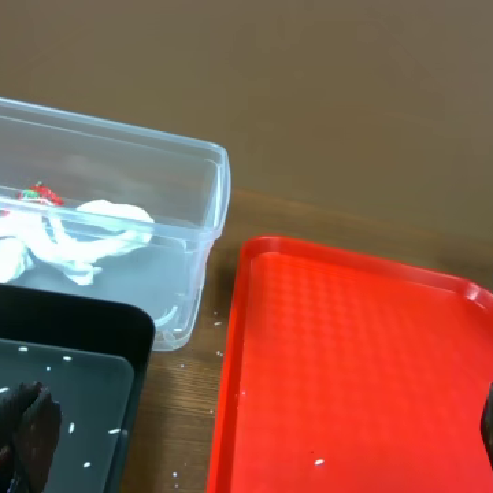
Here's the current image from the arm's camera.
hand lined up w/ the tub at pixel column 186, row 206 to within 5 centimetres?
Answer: no
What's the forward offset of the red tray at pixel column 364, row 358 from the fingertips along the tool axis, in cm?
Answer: 22.5 centimetres
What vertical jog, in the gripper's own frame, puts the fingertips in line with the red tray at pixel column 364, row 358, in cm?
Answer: down: 17.6 centimetres
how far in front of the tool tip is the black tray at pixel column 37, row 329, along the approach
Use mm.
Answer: 172 millimetres
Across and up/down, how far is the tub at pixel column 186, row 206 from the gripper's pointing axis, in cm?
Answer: left: 8.5 centimetres, down: 8.9 centimetres
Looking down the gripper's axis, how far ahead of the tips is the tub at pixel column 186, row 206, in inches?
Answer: 14.0 inches
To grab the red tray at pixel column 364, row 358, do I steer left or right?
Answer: right
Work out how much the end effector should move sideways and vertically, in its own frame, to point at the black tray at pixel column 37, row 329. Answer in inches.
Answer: left: 6.1 inches, down: 4.2 inches
